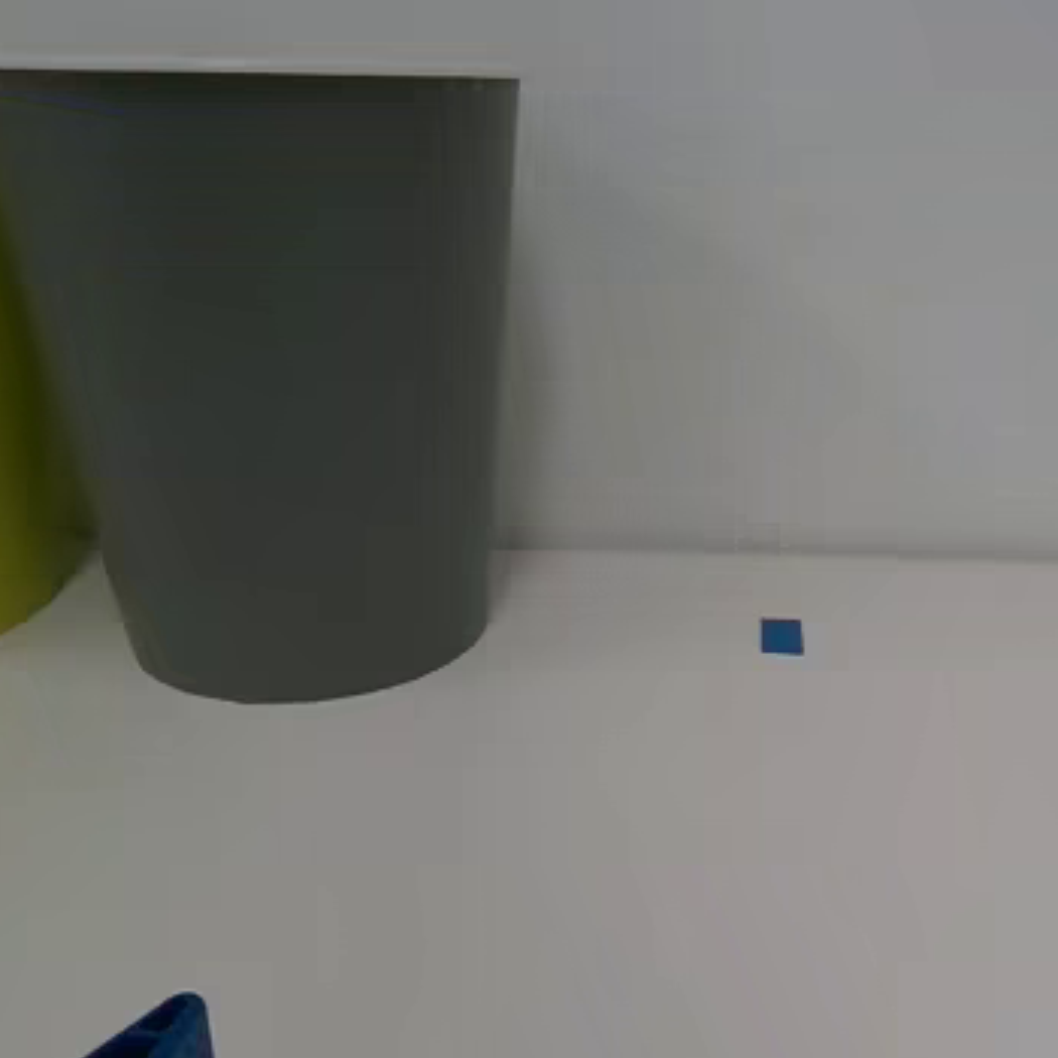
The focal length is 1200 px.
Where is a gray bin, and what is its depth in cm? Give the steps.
Pixel: (279, 370)
Edge pixels: (228, 699), (238, 74)
Size in pixels = √((238 − 228)² + (699 − 74)²) = 625 px
Real size ≈ 22.9 cm
Depth = focal length × real size ÷ size in pixels = 1200 × 22.9 ÷ 625 = 44.0 cm
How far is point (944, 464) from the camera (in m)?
0.617
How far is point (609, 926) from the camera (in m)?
0.355
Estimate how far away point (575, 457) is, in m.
0.620
